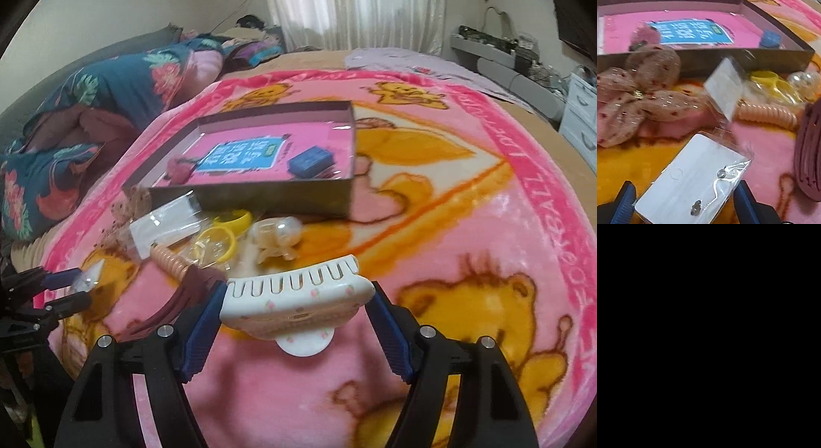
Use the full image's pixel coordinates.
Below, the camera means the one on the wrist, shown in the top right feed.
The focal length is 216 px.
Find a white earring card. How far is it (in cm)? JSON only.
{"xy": [692, 193], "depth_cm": 11.2}
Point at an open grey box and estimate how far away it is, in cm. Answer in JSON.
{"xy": [754, 60], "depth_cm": 23.7}
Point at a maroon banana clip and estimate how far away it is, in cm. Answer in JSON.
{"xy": [812, 149], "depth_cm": 17.1}
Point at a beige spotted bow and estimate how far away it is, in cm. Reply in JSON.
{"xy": [638, 93], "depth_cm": 18.3}
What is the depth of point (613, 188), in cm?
14.1
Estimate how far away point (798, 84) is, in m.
0.230
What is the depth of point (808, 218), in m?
0.142
